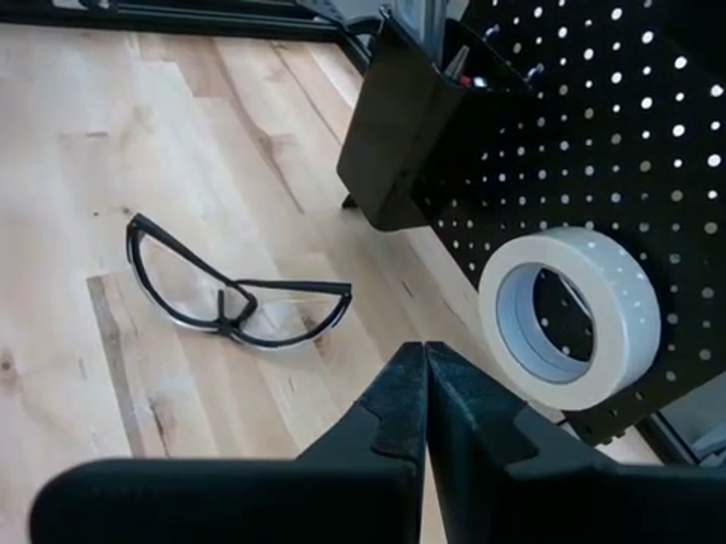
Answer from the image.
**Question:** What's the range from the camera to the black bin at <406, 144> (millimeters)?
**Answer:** ~329 mm.

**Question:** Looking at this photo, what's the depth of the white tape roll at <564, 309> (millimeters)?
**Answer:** ~323 mm.

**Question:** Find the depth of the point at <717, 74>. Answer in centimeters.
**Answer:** ~24.8 cm.

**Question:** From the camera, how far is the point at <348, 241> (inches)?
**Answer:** ~17.1 in.

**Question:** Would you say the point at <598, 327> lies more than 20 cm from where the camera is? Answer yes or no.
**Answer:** Yes.

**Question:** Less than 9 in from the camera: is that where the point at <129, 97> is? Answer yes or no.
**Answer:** No.

